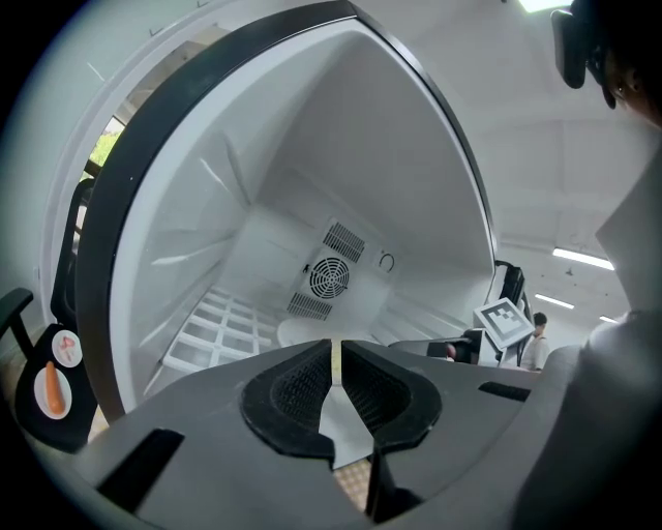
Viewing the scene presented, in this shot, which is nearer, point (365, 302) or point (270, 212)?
point (270, 212)

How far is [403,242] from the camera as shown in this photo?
0.975 ft

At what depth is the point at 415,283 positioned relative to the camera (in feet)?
1.09

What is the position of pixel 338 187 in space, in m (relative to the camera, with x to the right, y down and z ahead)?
(0.006, -0.119, 0.224)

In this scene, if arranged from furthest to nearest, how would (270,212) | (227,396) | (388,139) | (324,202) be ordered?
(324,202), (270,212), (388,139), (227,396)

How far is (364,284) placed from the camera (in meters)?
0.34

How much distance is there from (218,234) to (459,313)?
35.7cm

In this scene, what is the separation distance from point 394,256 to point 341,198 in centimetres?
19.2

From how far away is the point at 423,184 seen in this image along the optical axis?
13.7 centimetres

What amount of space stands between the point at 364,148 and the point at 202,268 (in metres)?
0.18

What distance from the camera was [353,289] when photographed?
32.7 centimetres

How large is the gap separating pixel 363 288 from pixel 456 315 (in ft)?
0.63

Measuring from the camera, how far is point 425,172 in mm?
122

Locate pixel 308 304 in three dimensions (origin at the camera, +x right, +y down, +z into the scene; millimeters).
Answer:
(-49, 73, 287)

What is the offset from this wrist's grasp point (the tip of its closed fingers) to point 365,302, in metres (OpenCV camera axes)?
(0.063, 0.032, 0.240)

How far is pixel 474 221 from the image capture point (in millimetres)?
139

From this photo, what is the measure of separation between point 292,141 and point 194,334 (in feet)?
0.73

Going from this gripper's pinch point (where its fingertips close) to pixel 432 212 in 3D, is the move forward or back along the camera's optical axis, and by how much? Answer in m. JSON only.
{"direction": "forward", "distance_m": 0.059}

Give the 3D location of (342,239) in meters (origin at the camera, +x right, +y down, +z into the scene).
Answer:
(0.015, -0.049, 0.290)

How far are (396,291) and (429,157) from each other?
0.31m

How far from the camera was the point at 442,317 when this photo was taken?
25.5 centimetres

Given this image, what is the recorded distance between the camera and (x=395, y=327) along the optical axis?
1.055 feet

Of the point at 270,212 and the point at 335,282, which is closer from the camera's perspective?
the point at 270,212

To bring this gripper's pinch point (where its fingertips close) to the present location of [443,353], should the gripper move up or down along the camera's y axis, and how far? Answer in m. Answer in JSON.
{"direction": "down", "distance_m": 0.049}

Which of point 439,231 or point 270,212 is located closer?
point 439,231

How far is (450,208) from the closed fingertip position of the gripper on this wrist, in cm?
17.2

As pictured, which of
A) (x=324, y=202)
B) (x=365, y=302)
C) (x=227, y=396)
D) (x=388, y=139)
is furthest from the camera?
(x=365, y=302)
